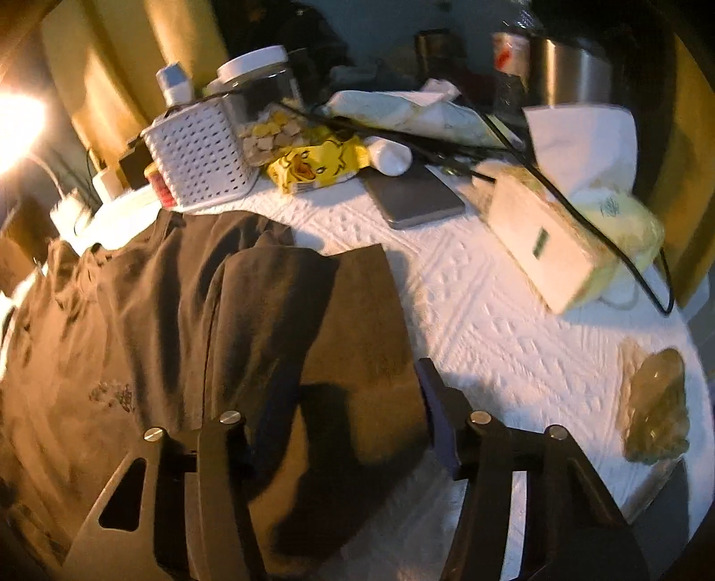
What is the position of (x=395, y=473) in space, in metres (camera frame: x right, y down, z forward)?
(0.016, 0.072, 0.092)

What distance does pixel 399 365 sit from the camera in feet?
0.40

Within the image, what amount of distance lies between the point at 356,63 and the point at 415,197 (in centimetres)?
41.2

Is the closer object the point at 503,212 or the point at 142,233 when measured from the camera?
the point at 503,212

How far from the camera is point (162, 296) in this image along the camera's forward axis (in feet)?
0.54

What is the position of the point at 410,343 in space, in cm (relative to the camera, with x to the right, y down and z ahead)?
(2.7, 2.5, 12.9)

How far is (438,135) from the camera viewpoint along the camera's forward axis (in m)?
0.21

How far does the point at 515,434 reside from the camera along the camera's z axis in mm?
69

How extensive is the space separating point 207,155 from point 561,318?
31.3 centimetres

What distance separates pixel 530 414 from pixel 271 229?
19.5 centimetres

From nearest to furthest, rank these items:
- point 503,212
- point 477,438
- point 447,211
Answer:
1. point 477,438
2. point 503,212
3. point 447,211

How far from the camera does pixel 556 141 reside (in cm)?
10.3

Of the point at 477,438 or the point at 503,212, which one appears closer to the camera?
the point at 477,438

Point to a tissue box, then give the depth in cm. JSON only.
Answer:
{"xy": [558, 232], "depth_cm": 11.0}

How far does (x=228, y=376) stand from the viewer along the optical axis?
11.8 cm

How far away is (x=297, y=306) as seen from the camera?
0.476 feet

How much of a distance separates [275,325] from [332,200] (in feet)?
0.43

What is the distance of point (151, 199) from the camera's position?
0.30m
